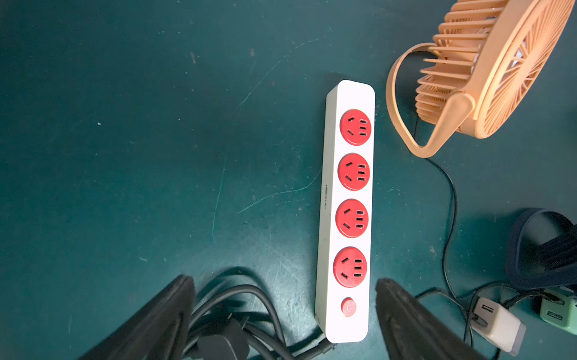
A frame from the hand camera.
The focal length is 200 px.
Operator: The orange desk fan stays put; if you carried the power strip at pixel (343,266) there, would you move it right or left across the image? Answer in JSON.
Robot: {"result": "right"}
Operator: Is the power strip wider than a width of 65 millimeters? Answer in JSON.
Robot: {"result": false}
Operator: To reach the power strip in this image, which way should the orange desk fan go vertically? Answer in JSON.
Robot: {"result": "down"}
